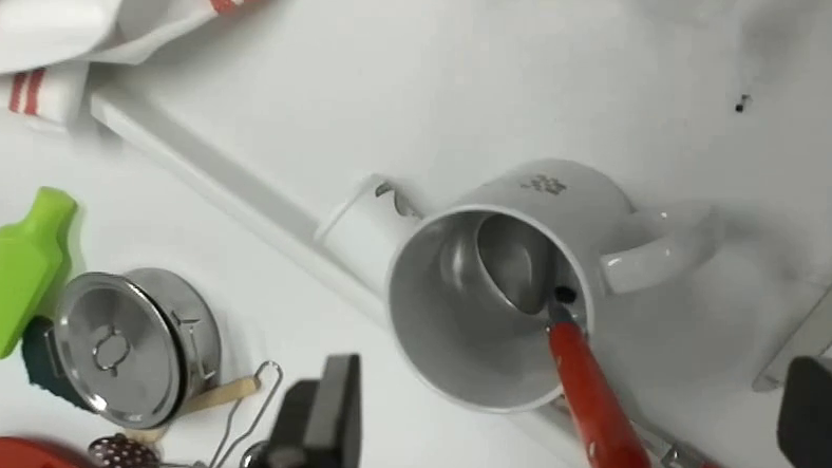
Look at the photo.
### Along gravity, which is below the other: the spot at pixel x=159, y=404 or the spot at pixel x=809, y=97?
spot at pixel x=809, y=97

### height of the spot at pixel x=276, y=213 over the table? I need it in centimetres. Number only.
1.5

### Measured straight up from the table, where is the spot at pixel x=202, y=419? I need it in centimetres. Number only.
0.0

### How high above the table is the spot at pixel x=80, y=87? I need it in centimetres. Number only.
3.0

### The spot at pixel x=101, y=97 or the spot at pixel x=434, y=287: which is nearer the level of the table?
spot at pixel x=101, y=97

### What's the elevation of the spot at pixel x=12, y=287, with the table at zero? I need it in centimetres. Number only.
3.4

